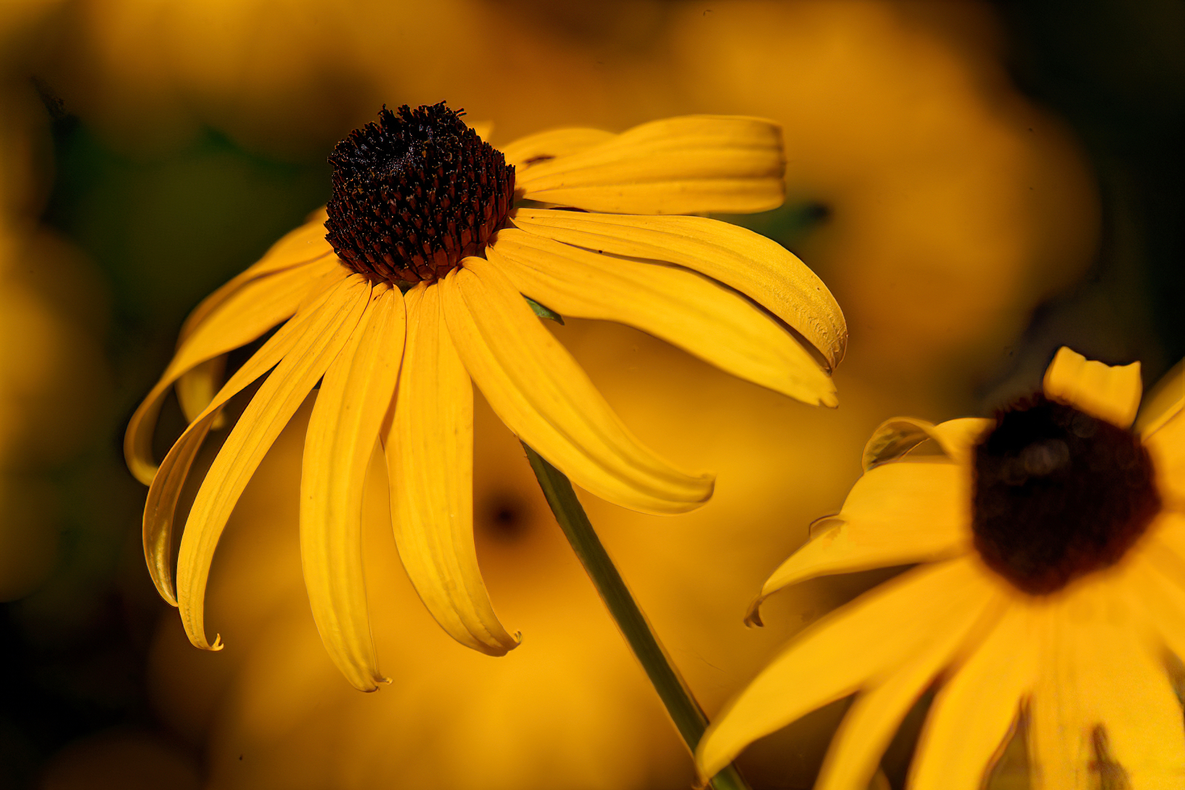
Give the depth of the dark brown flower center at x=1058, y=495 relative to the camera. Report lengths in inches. 4 inches
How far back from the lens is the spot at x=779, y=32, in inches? 6 inches
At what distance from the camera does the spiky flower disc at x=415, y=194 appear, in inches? 5 inches
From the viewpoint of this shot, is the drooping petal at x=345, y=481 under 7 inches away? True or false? true
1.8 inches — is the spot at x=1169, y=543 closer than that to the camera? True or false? false
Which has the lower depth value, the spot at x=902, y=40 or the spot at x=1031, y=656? the spot at x=1031, y=656
